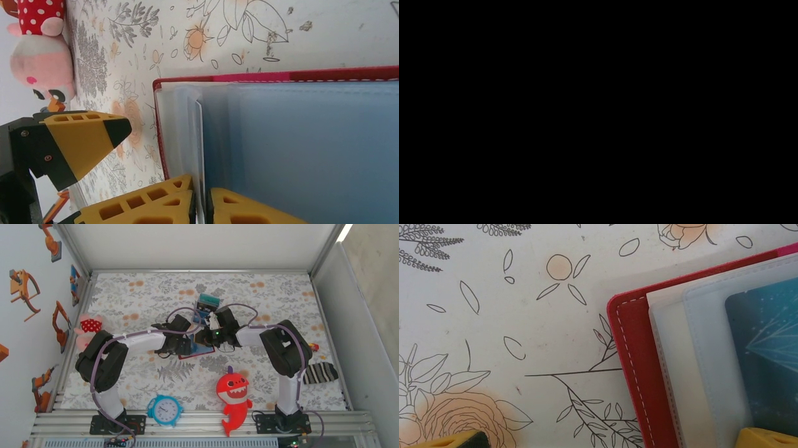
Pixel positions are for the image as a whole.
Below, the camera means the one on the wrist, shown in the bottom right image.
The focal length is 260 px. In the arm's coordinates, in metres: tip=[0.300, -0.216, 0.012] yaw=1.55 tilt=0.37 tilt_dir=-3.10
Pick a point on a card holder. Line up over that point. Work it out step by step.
Card holder: at (633, 379)
Where the gripper would land: (612, 436)
Error right in the image ~ 0.009 m
Error up in the image ~ 0.023 m
Image right, in the arm's axes = (cos(yaw), sin(yaw)) = (cos(1.55), sin(1.55)) = (0.021, 1.000)
Image up, in the arm's axes = (-sin(yaw), cos(yaw)) = (-1.000, 0.021)
Move = error right * image right + error up * image up = 0.009 * (0.021, 1.000) + 0.023 * (-1.000, 0.021) = (-0.023, 0.009) m
Target = tip + move = (0.300, -0.216) + (-0.023, 0.009) = (0.277, -0.207) m
Distance to move = sqrt((-0.023)**2 + 0.009**2) = 0.025 m
Already lined up (within 0.02 m)? 0.025 >= 0.02, so no
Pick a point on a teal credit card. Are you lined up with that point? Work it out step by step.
Teal credit card: at (783, 346)
Where the gripper would land: (612, 436)
Error right in the image ~ 0.057 m
Error up in the image ~ 0.034 m
Image right, in the arm's axes = (cos(yaw), sin(yaw)) = (cos(1.55), sin(1.55)) = (0.021, 1.000)
Image up, in the arm's axes = (-sin(yaw), cos(yaw)) = (-1.000, 0.021)
Move = error right * image right + error up * image up = 0.057 * (0.021, 1.000) + 0.034 * (-1.000, 0.021) = (-0.033, 0.058) m
Target = tip + move = (0.300, -0.216) + (-0.033, 0.058) = (0.267, -0.158) m
Distance to move = sqrt((-0.033)**2 + 0.058**2) = 0.067 m
Lined up (within 0.02 m)? 0.067 >= 0.02, so no
